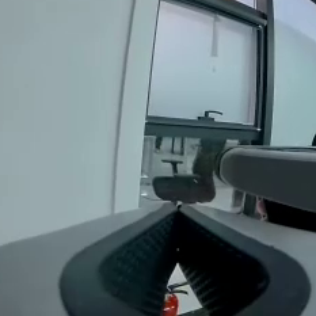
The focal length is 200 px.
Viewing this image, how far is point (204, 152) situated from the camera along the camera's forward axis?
1.26 metres

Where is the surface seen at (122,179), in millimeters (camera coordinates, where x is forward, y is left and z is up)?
(766, 129, -81)

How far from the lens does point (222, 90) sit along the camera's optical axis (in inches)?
47.05

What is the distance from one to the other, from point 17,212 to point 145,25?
2.793 feet

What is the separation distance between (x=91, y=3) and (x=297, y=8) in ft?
6.37

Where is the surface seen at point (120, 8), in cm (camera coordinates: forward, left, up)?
(63.9, 15.7, 55.8)

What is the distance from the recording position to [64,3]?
0.58 metres

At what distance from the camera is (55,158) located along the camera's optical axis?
0.69 m

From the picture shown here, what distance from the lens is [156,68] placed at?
103.5 cm

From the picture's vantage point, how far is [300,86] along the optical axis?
4.793ft

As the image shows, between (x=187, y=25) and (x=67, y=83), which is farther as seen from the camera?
(x=187, y=25)

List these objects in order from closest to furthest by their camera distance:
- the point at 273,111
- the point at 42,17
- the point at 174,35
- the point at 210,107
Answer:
the point at 42,17, the point at 174,35, the point at 210,107, the point at 273,111

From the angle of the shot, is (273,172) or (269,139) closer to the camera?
(273,172)

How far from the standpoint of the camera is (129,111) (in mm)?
725

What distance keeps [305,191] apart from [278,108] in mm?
1599

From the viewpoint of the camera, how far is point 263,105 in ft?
4.08

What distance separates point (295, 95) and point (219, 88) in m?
0.82
